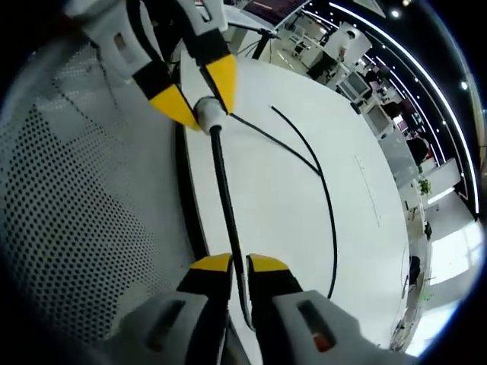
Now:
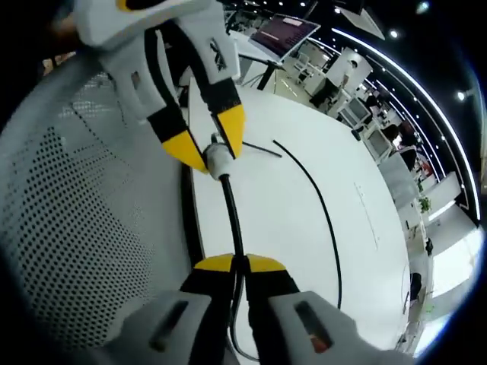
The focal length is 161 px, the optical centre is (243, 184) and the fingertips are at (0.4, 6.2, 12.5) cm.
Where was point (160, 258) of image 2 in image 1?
[161, 241]
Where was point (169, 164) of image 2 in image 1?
[163, 146]
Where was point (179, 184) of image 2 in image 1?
[174, 170]
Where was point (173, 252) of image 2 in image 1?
[172, 234]
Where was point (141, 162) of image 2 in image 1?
[135, 144]
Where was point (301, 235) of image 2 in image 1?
[300, 211]
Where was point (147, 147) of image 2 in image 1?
[140, 127]
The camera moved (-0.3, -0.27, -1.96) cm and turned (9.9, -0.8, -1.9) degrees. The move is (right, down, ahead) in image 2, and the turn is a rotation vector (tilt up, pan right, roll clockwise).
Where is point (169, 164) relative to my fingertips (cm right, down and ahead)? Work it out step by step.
Match in image 1: (163, 146)
Lens distortion: too large to triangulate
Estimated depth ≈ 26.7 cm
Right of the camera ≈ -13.4 cm
Down from the camera ≈ -3.6 cm
From the fingertips = (right, down, depth) − fingertips = (-13.4, -3.6, 26.7) − (0.4, 6.2, 12.5) = (-13.8, -9.8, 14.2) cm
Would the fingertips close on that exact spot? no
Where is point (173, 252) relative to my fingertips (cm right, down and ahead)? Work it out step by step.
Match in image 1: (172, 234)
Lens distortion: too large to triangulate
Estimated depth ≈ 20.0 cm
Right of the camera ≈ -10.1 cm
Down from the camera ≈ 9.8 cm
From the fingertips = (right, down, depth) − fingertips = (-10.1, 9.8, 20.0) − (0.4, 6.2, 12.5) = (-10.5, 3.6, 7.5) cm
Would the fingertips close on that exact spot? no
